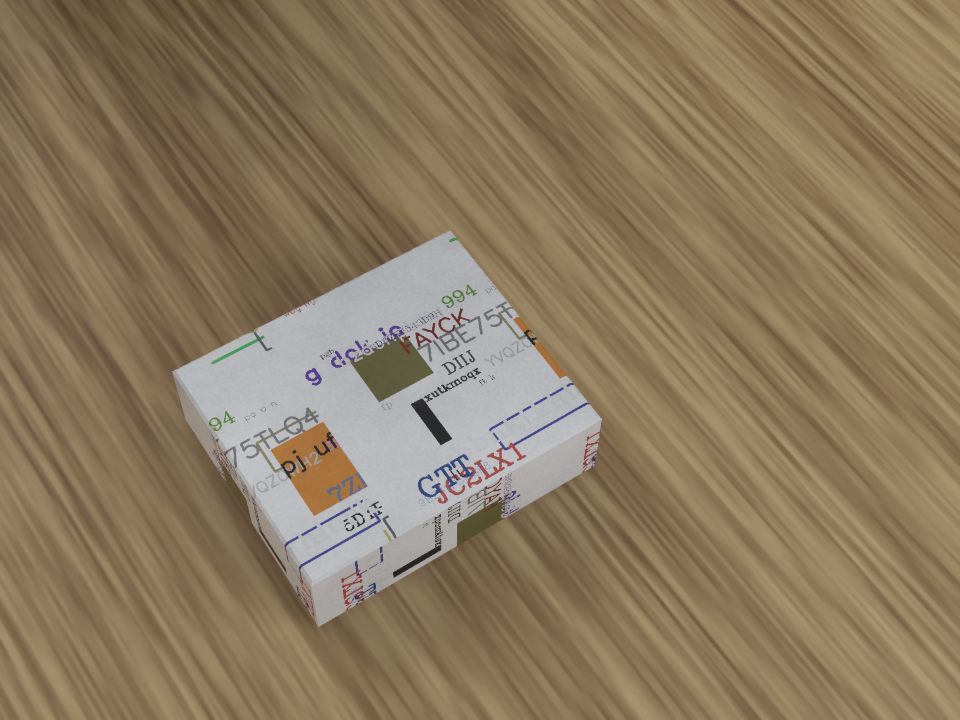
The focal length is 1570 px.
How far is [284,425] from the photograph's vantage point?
398 millimetres

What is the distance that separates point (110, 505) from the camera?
41.4cm

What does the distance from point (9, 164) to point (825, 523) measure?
263 mm

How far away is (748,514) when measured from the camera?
0.416 meters

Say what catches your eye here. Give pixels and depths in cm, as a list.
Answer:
- box (387, 423): 39.9 cm

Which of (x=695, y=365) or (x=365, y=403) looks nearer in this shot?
(x=365, y=403)

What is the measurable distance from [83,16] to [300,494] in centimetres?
20.8

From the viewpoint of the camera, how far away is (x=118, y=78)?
49.6cm

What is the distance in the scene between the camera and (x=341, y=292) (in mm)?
421

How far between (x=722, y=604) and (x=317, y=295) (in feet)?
0.476

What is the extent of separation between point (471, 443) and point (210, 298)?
10.1 cm

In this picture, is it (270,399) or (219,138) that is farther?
(219,138)

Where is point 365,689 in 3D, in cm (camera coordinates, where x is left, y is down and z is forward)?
(2.8, 8.2, 38.8)

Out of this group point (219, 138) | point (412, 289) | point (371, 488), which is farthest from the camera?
point (219, 138)

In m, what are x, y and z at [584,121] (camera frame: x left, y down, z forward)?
(-0.033, -0.075, 0.489)

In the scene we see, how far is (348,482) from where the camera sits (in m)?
0.390

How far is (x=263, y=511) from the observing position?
0.386 m

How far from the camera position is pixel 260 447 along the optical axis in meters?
0.395
